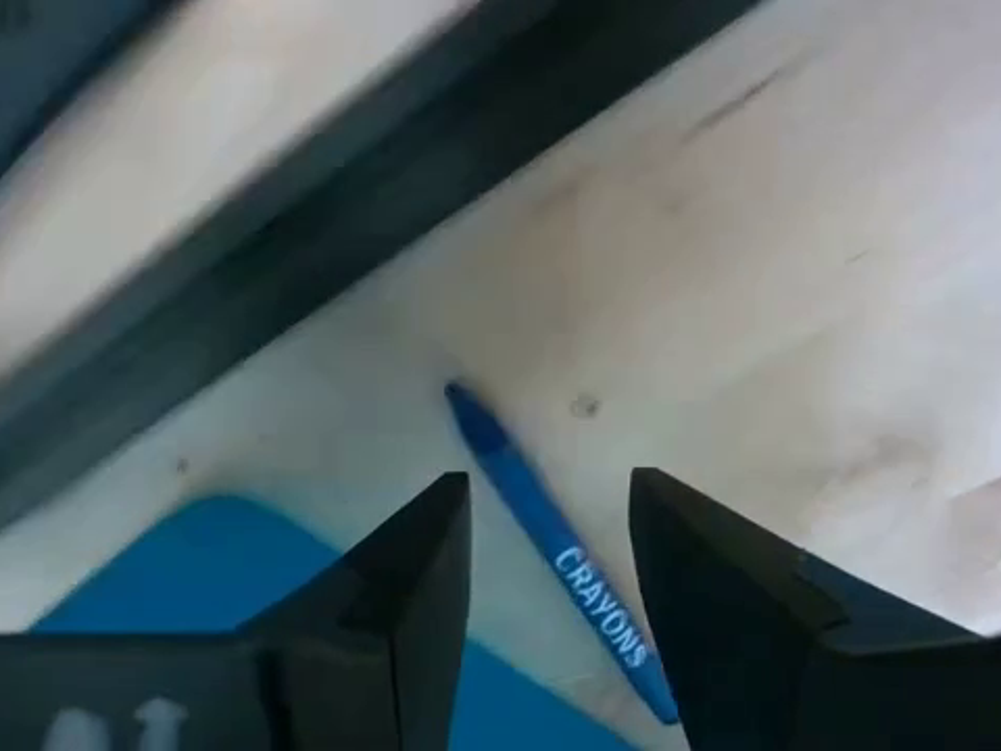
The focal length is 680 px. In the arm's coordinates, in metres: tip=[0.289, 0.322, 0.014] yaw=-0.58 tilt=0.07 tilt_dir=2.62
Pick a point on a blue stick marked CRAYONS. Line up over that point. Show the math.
Blue stick marked CRAYONS: at (528, 512)
Where the gripper would land: (545, 468)
Offset right in the image: about -0.004 m
Offset up in the image: about -0.007 m
Image right, in the arm's axes = (cos(yaw), sin(yaw)) = (cos(-0.58), sin(-0.58)) = (0.836, -0.548)
Image up, in the arm's axes = (-sin(yaw), cos(yaw)) = (0.548, 0.836)
Move = offset right * image right + offset up * image up = -0.004 * (0.836, -0.548) + (-0.007) * (0.548, 0.836) = (-0.007, -0.004) m
Goal = tip + move = (0.289, 0.322) + (-0.007, -0.004) = (0.282, 0.318) m
Length of the move = sqrt((-0.007)^2 + (-0.004)^2) = 0.008 m
Already lined up (within 0.02 m)? 0.008 < 0.02, so yes
